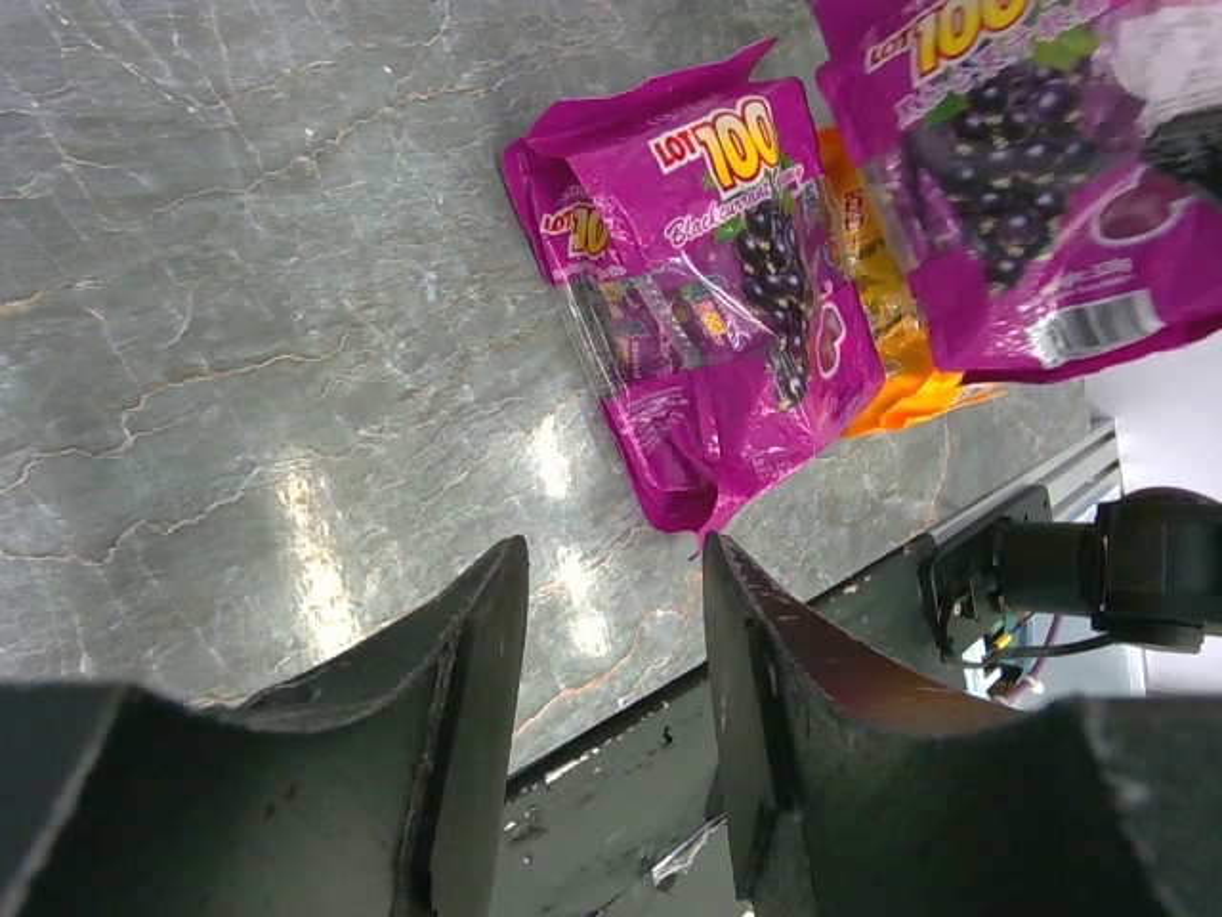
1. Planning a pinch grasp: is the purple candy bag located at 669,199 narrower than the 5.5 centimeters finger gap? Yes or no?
No.
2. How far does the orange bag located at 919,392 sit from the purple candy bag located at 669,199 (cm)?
I'd say 17.3 centimeters.
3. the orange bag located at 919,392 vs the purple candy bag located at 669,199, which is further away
The orange bag is the more distant one.
